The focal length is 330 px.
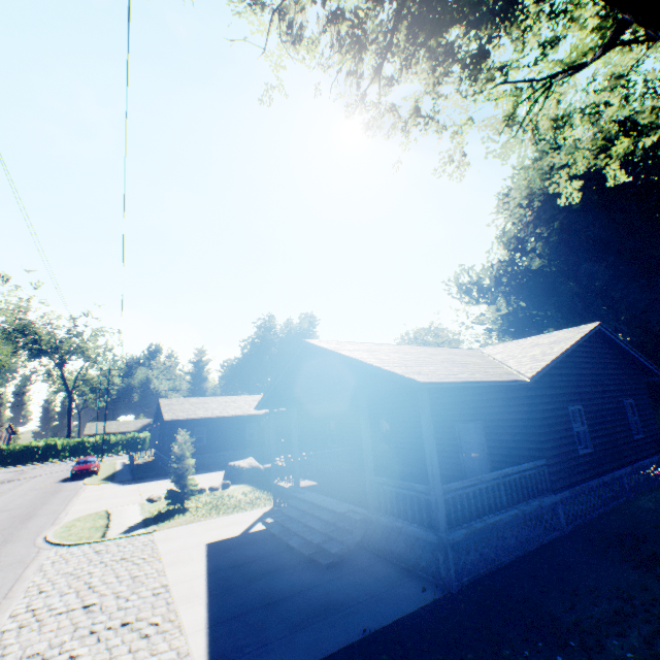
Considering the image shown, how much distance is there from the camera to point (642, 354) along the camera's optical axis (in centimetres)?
2648

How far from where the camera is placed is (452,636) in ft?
18.8

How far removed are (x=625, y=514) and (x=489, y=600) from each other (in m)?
7.81

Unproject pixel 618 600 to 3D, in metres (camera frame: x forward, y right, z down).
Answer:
(6.46, 5.64, 5.30)

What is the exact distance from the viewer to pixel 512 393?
11250 mm

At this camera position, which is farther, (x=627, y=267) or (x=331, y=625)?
(x=627, y=267)

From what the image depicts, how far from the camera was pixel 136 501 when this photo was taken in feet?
59.8

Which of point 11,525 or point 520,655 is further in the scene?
point 11,525

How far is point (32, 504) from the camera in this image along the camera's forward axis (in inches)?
767

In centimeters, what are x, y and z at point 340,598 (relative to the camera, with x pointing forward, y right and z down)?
(726, 24, 591)

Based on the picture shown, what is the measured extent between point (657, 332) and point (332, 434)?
2609cm

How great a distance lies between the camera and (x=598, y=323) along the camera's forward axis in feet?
43.9

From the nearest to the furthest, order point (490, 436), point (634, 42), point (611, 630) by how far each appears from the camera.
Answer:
1. point (611, 630)
2. point (634, 42)
3. point (490, 436)

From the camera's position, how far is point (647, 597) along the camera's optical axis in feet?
21.3

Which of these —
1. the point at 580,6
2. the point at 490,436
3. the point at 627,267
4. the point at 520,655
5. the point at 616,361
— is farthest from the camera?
the point at 627,267

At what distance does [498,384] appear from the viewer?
29.5 feet

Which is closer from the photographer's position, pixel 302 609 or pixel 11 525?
pixel 302 609

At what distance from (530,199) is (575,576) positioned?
24.4 metres

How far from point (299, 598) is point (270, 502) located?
29.8ft

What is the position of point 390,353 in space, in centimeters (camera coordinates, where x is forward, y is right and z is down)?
(1177, 215, 83)

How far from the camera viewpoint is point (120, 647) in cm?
613

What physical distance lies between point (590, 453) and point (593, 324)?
17.0ft

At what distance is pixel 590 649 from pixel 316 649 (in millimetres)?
4460
